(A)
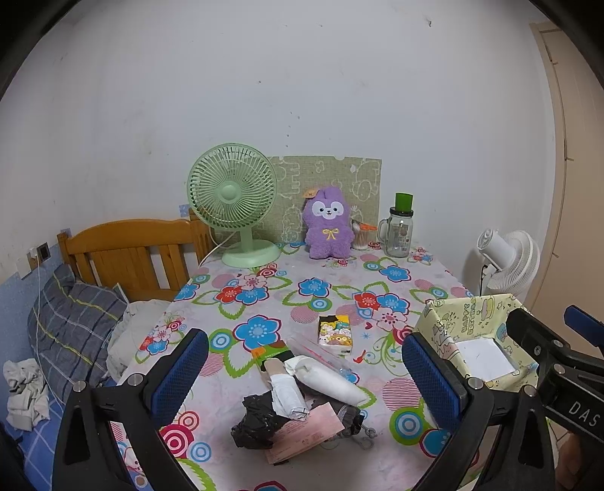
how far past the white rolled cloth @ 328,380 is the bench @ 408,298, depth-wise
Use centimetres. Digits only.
24
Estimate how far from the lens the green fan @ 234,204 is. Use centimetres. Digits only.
50
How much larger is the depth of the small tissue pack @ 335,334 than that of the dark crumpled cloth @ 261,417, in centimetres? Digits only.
14
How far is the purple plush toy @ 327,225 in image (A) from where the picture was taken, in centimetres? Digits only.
63
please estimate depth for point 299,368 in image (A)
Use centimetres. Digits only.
24
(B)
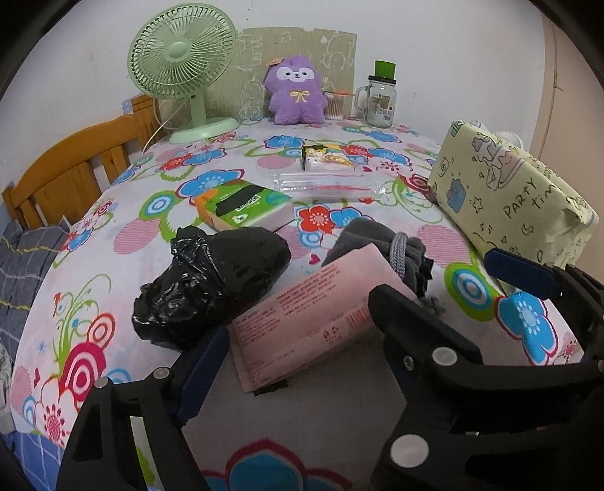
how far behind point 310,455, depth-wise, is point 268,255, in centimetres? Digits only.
5
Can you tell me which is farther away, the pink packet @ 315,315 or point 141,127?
point 141,127
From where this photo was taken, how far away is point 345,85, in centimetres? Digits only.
52
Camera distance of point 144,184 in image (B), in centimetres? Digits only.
26
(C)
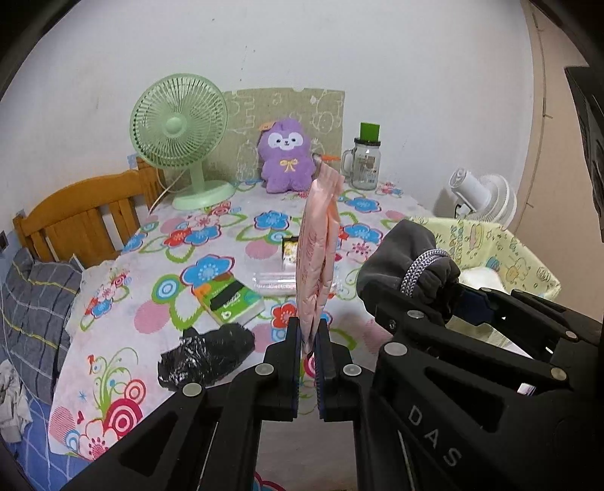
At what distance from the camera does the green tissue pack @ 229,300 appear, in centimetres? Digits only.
25
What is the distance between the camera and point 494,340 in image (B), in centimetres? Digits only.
11
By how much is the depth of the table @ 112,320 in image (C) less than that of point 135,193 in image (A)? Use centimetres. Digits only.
44
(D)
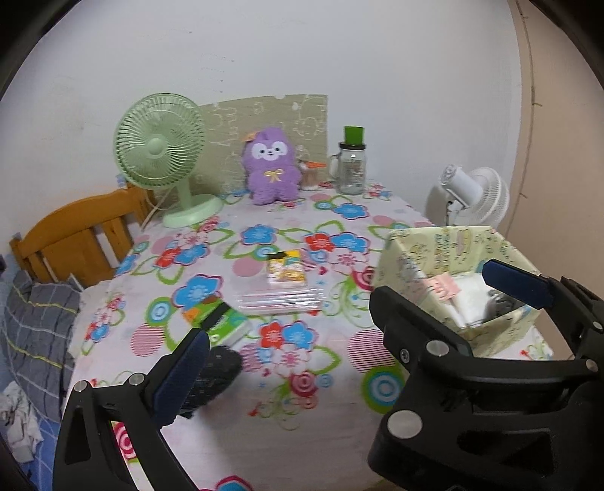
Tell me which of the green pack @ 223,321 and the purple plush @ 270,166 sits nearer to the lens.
green pack
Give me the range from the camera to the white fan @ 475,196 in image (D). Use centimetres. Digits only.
63
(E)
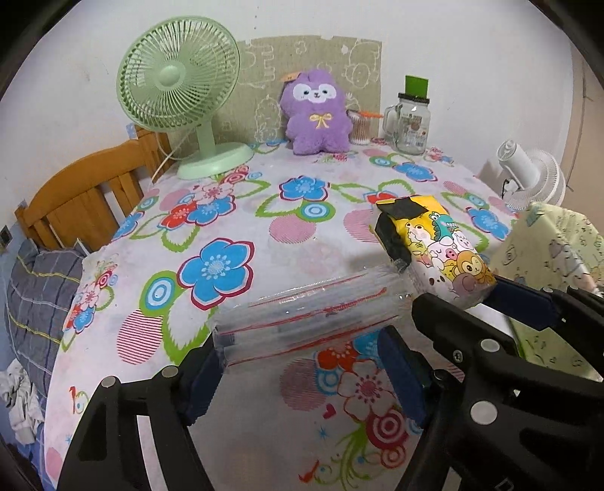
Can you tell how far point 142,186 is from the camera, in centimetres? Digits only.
54
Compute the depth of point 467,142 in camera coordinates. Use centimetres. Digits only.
54
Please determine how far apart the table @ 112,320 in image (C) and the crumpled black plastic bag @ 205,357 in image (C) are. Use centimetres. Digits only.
19
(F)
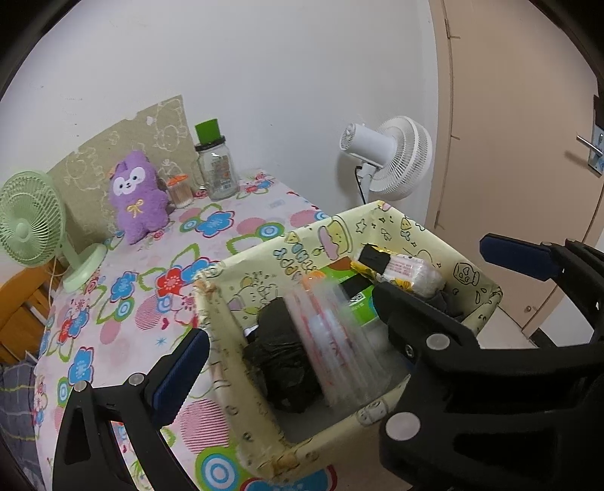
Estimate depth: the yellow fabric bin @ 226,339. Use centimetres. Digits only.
15
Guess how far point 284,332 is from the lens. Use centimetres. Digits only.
18
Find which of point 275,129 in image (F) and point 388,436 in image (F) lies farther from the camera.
point 275,129 in image (F)
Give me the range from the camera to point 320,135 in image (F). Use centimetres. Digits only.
67
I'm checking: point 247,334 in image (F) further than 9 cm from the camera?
yes
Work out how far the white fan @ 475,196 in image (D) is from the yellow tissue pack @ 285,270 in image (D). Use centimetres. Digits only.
74
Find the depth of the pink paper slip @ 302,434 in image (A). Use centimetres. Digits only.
19
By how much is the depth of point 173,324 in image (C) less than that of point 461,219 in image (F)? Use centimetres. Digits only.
72
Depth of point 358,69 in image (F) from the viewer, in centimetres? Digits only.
57
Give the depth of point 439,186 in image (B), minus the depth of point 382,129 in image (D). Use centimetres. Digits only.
-43
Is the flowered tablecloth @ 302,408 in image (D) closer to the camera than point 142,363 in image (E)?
no
